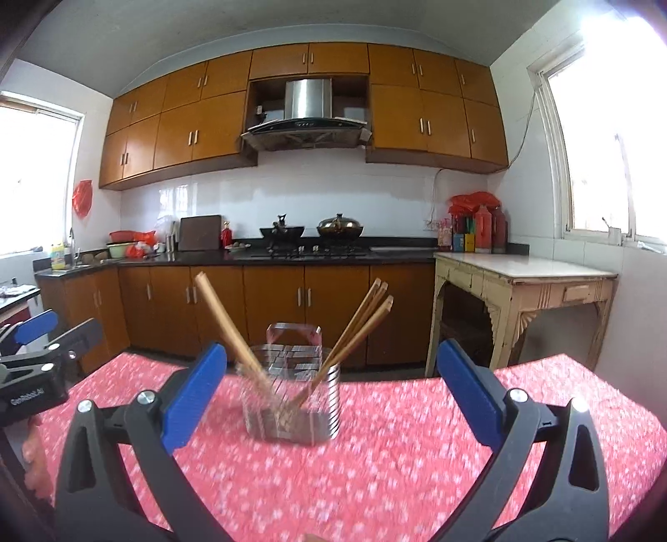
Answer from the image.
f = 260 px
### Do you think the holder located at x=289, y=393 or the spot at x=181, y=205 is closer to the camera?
holder located at x=289, y=393

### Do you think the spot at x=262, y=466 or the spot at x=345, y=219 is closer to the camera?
spot at x=262, y=466

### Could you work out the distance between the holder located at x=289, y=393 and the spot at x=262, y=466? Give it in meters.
0.11

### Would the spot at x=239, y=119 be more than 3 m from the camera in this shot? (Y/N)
N

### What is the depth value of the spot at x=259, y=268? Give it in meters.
1.43

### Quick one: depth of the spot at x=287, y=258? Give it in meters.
1.44

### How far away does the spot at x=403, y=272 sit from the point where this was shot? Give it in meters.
1.43

